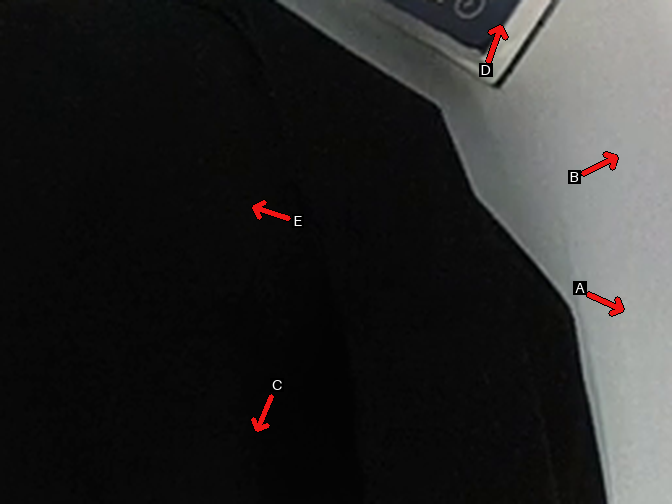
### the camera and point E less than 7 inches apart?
No

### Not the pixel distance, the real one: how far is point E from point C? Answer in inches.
2.2 inches

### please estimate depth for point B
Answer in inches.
8.8 inches

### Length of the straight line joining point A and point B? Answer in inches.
1.5 inches

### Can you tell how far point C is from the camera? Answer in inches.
8.7 inches

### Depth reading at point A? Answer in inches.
8.6 inches

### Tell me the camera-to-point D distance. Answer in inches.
8.1 inches

